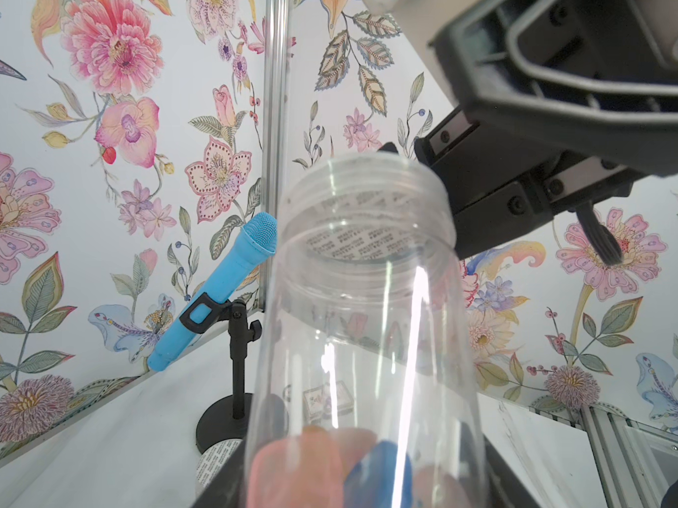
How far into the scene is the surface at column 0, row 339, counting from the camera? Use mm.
around 438 millimetres
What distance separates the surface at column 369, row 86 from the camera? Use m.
around 0.678 metres
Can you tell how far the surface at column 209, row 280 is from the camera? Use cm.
around 43.0 centimetres
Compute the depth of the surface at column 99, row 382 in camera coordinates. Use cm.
around 55.8 centimetres
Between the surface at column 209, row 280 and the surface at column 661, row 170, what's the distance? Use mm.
around 434 millimetres
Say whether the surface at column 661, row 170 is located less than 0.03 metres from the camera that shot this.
nope
